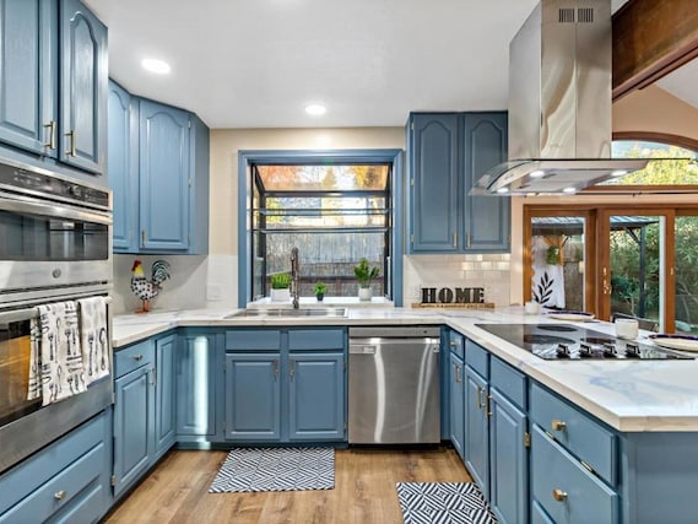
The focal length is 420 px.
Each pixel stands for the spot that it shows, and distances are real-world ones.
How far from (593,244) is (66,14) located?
3.87 m

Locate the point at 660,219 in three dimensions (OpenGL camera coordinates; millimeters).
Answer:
(2656, 367, -3631)

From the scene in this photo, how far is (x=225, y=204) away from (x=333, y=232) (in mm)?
969

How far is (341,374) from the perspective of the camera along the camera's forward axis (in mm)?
2933

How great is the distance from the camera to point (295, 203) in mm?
3864

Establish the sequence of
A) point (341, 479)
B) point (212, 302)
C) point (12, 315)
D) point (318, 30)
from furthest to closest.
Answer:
point (212, 302)
point (341, 479)
point (318, 30)
point (12, 315)

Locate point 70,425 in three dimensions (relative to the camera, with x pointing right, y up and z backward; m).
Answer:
(-1.16, -0.68, -1.75)

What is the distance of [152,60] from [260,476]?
2.55m

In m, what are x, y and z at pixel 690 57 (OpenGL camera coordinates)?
(1.44, 0.86, -1.80)

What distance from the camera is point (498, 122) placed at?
10.9 ft

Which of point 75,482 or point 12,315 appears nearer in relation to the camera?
point 12,315

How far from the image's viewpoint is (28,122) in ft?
5.03

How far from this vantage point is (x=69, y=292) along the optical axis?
171 centimetres

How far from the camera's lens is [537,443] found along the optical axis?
157cm

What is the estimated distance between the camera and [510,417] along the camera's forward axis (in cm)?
182

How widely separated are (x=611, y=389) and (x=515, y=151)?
1404 mm

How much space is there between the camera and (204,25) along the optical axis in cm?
209

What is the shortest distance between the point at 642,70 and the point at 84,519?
319 centimetres

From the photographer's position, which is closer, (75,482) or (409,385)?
(75,482)

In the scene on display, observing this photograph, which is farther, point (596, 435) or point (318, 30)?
point (318, 30)

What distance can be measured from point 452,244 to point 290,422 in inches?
70.7

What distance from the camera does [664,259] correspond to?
364cm

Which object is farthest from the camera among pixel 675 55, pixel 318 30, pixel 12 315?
pixel 318 30
